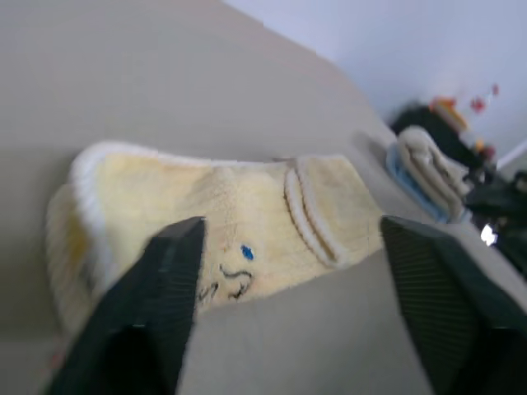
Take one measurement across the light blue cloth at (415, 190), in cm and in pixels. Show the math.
Real span ~ 15.0 cm
Endpoints: (387, 151), (438, 221)
Span in pixels = sqrt((438 - 387)**2 + (221 - 151)**2) = 87 px
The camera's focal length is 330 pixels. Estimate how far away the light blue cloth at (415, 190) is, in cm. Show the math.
Depth = focal length * real span / span in pixels = 330 * 15.0 / 87 = 56.9 cm
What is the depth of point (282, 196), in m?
0.270
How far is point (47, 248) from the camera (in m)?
0.144
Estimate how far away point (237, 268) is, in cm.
18.7
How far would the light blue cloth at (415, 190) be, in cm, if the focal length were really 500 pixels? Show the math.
Depth = focal length * real span / span in pixels = 500 * 15.0 / 87 = 86.2 cm
